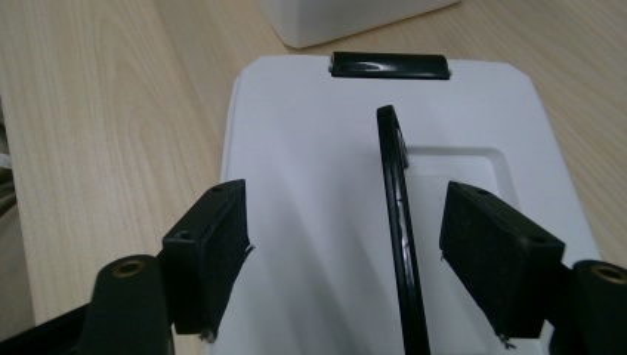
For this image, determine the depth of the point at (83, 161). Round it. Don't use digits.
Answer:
eighteen centimetres
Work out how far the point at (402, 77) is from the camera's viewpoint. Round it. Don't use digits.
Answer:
eighteen centimetres
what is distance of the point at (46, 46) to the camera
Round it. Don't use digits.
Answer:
twenty-one centimetres
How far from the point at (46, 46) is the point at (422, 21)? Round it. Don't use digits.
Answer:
twenty-six centimetres
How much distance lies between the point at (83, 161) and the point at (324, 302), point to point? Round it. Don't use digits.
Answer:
sixteen centimetres
